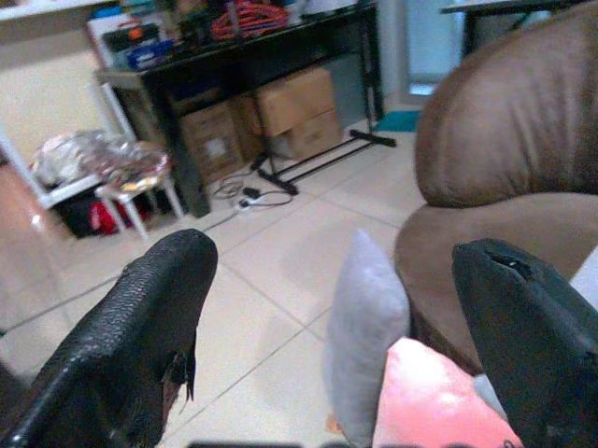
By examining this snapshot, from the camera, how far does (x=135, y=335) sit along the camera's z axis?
0.06m

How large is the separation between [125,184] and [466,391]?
1.52 m

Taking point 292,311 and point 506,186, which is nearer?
point 506,186

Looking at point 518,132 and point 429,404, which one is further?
point 518,132

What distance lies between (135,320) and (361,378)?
711 mm

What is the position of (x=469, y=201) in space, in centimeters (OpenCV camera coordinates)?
(35.1, -5.0, 81.3)

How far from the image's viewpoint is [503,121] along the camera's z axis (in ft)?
2.51

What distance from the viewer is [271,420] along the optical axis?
903 mm

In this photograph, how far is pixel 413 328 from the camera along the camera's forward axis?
66.4 centimetres

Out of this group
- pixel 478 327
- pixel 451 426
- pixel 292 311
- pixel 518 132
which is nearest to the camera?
pixel 478 327

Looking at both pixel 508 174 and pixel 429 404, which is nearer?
pixel 429 404

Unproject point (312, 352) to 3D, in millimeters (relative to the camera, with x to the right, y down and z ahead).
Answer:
(21, 351, 1044)

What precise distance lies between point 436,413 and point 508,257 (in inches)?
21.42

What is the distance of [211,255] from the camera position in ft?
0.32

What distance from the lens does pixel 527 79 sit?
75.6cm

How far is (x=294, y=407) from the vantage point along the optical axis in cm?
91.8

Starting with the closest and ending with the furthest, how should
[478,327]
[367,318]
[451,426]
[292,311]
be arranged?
[478,327]
[451,426]
[367,318]
[292,311]

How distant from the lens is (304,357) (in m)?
1.04

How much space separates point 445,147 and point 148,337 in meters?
0.80

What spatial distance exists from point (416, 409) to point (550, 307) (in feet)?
1.87

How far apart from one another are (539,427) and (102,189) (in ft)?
6.17

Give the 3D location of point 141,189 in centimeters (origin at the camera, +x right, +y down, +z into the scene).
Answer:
(-70.4, -14.9, 163.0)

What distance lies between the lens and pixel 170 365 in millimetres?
72
